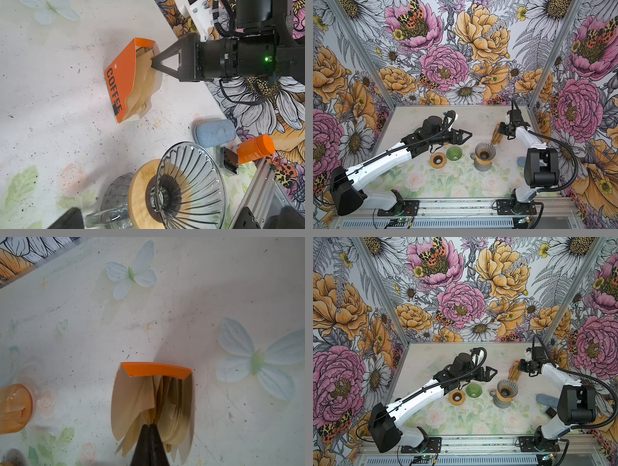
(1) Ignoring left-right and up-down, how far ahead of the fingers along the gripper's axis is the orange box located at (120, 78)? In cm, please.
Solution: about 31 cm
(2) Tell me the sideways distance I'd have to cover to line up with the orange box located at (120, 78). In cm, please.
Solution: 11 cm left
